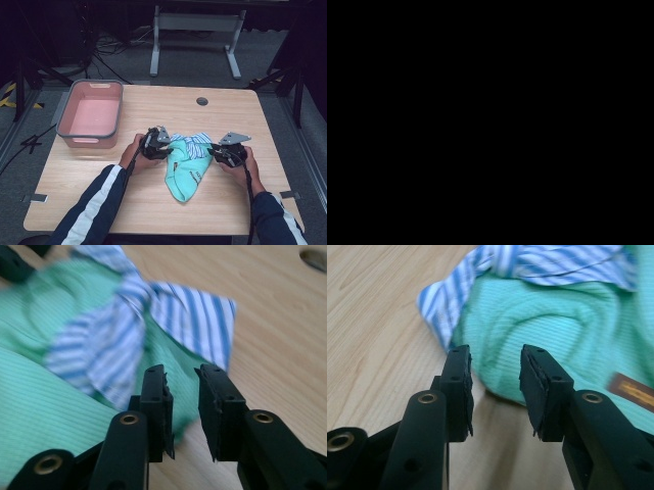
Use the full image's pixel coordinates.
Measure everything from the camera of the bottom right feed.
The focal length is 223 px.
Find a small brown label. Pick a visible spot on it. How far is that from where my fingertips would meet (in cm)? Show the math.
Where the fingertips would meet: pixel (500, 371), depth ≈ 11.2 cm
Small brown label: pixel (643, 395), depth ≈ 10.3 cm
Ahead = object depth - fingertip depth = 10.3 - 11.2 = -0.9 cm
Right of the fingertips ≈ 6.7 cm
Down from the fingertips ≈ 1.1 cm
Distance = √(ahead² + right² + down²) = √((-0.9)² + 6.7² + 1.1²) = 6.8 cm
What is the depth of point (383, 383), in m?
0.134
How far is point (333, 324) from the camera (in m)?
0.160
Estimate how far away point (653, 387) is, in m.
0.106
